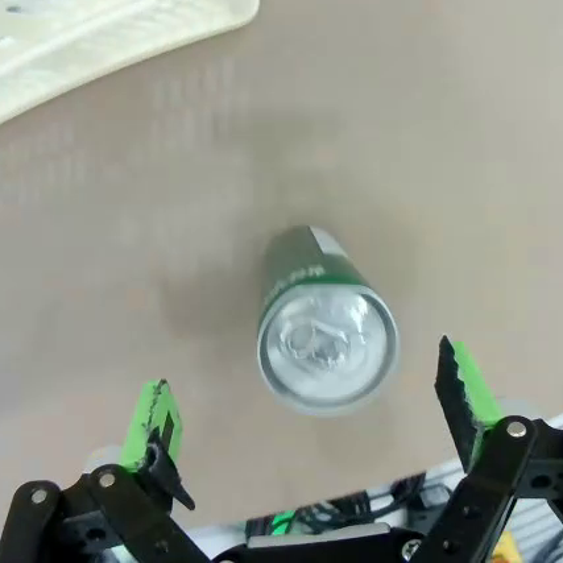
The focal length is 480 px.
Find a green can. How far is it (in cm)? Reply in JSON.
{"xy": [328, 342], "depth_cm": 17.1}
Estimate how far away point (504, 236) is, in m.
0.298
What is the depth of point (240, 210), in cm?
29.3
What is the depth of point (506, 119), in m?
0.283
